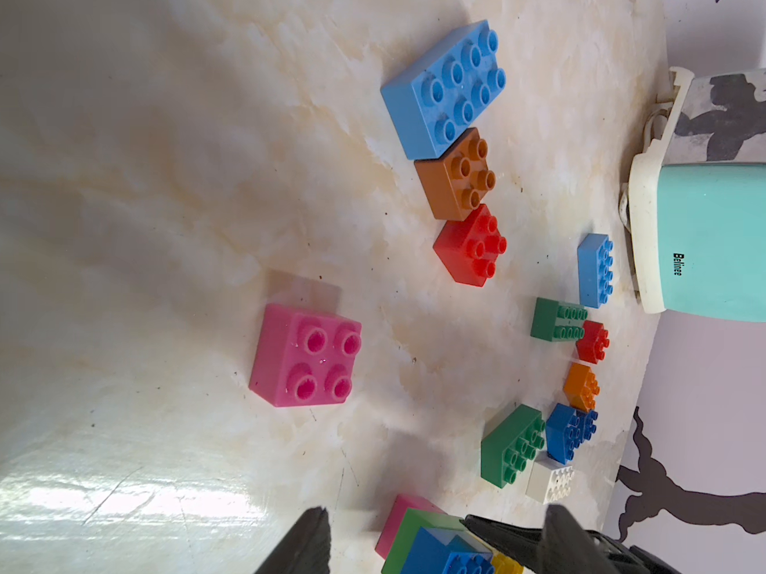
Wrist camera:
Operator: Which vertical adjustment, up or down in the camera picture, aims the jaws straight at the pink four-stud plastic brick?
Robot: up
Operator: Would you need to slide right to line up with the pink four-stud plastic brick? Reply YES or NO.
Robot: NO
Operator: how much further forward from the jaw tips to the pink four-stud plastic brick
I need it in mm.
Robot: 52
